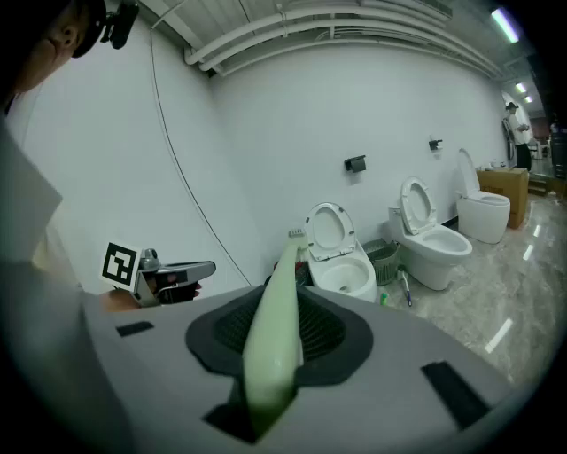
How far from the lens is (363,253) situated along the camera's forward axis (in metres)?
0.871

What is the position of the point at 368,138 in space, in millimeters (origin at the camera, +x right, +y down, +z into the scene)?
(823, -818, 1046)

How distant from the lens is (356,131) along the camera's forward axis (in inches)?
41.15

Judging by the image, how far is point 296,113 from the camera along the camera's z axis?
42.36 inches

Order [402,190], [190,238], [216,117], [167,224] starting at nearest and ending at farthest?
[167,224], [190,238], [402,190], [216,117]

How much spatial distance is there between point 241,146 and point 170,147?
0.780 m

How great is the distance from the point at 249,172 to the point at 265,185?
216mm

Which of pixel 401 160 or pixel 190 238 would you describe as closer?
pixel 190 238

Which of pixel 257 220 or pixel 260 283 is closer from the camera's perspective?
pixel 260 283

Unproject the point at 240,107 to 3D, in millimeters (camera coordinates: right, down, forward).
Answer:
(-441, -1195, 1100)

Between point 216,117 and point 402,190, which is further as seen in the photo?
point 216,117

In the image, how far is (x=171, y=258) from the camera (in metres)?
0.466

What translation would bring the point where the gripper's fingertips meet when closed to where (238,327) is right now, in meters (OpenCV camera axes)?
(-0.019, 0.009, -0.041)

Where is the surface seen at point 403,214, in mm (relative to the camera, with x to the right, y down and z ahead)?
(949, -71, 847)

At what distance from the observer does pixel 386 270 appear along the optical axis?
2.972 ft

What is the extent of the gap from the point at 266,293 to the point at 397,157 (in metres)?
1.673

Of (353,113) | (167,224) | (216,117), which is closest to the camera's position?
(167,224)

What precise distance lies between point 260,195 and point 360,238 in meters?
1.147

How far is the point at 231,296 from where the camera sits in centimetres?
7.8

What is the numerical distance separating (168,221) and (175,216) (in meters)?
0.049

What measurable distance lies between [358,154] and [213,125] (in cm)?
145.7

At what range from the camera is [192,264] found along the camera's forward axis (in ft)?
0.675

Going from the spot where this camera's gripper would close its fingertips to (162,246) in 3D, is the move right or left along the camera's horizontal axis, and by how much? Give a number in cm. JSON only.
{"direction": "left", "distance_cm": 49.1}

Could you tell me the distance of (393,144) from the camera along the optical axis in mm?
1013

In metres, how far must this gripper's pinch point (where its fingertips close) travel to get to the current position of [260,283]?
1.145

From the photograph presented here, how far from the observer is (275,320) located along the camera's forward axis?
73 millimetres

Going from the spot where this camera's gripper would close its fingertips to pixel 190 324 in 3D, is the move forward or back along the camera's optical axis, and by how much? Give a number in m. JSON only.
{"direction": "back", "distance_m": 0.064}
